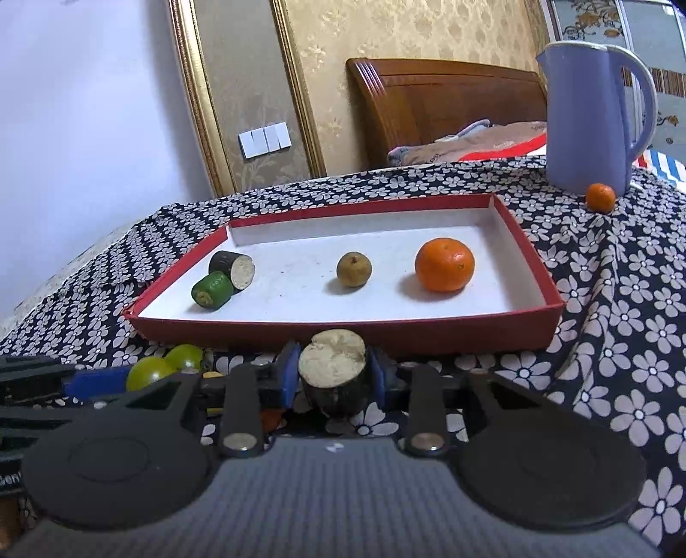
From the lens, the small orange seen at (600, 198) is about 282 millimetres away.
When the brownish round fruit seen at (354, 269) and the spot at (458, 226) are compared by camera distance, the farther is the spot at (458, 226).
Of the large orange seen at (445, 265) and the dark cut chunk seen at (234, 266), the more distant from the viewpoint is the dark cut chunk.
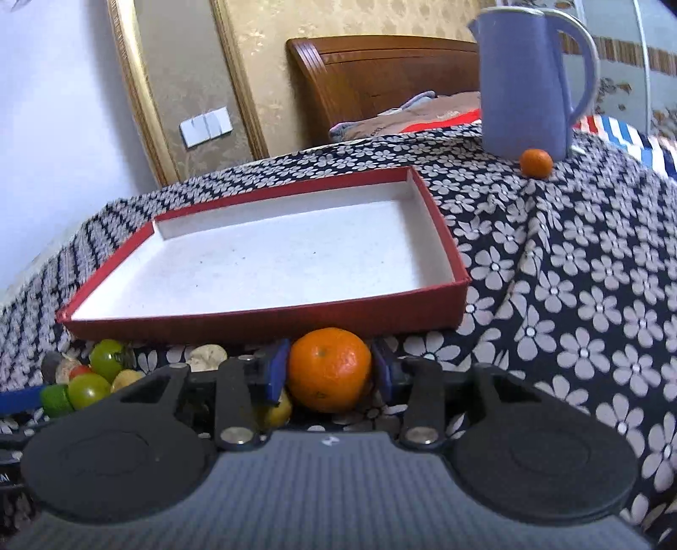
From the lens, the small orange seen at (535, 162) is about 303 millimetres away.
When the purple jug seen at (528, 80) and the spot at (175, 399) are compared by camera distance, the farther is the purple jug seen at (528, 80).
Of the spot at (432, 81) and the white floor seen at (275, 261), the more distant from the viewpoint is the spot at (432, 81).
